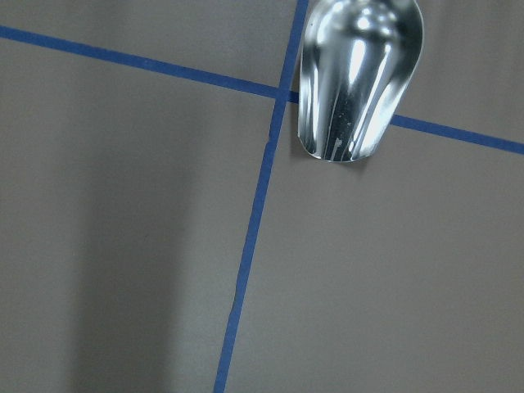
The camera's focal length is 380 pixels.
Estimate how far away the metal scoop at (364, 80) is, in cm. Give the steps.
Physical size ≈ 9.0 cm
Edges: (299, 79), (408, 82)
Size in pixels = √((408 − 299)² + (82 − 79)²) = 109 px
Depth = focal length × physical size / size in pixels = 380 × 9.0 / 109 = 31.4 cm
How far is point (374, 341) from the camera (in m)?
0.356
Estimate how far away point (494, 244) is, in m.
0.357
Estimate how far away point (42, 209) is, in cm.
33.1
